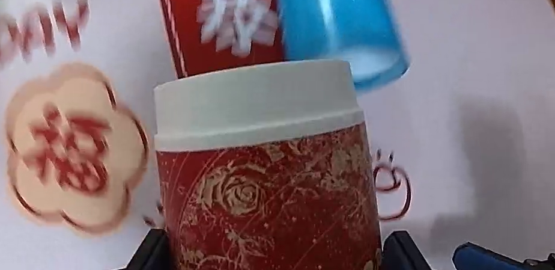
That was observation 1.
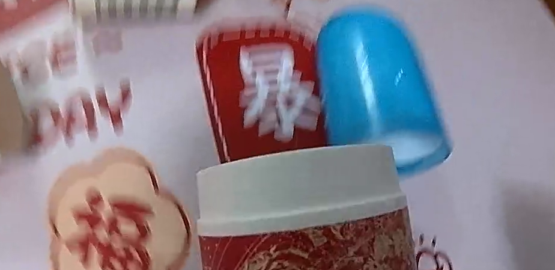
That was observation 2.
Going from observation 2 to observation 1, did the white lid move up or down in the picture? up
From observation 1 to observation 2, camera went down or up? up
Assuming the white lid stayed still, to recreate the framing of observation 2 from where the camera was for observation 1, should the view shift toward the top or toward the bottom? toward the top
